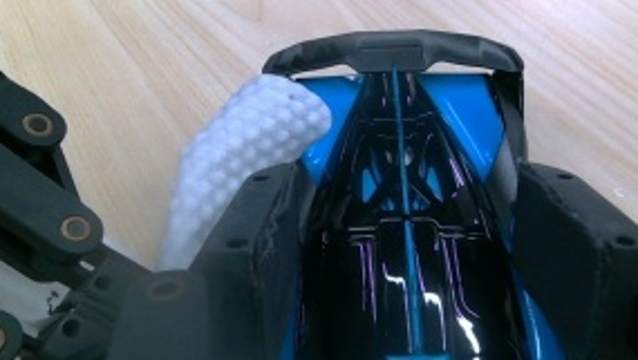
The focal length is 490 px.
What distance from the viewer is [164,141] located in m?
0.162

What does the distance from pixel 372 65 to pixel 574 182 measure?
0.056m

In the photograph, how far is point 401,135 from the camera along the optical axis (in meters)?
0.102

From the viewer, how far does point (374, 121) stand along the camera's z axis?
0.106m

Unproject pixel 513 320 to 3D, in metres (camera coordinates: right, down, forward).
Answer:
(0.034, 0.024, 0.081)

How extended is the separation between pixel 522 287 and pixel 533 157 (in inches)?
2.84

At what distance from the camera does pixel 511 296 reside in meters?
0.083

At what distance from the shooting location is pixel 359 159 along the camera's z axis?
0.330 ft

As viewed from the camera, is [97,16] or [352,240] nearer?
[352,240]

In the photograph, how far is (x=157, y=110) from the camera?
17.0 centimetres

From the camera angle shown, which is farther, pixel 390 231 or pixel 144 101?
pixel 144 101

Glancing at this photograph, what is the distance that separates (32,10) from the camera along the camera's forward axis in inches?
8.16

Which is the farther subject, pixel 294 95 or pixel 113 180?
pixel 113 180

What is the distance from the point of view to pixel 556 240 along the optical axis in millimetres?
74

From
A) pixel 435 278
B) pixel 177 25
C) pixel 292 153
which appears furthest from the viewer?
pixel 177 25

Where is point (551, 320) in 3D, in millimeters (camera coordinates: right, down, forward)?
(38, 23, 76)

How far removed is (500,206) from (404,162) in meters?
0.021

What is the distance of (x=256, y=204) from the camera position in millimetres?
80

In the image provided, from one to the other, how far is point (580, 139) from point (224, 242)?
0.407ft

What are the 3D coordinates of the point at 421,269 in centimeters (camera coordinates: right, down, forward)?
(1.8, 1.5, 8.2)

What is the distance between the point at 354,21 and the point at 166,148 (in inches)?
3.33

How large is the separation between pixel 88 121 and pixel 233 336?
0.415ft

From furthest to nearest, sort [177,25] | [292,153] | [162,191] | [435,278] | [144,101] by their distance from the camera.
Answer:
[177,25] → [144,101] → [162,191] → [292,153] → [435,278]
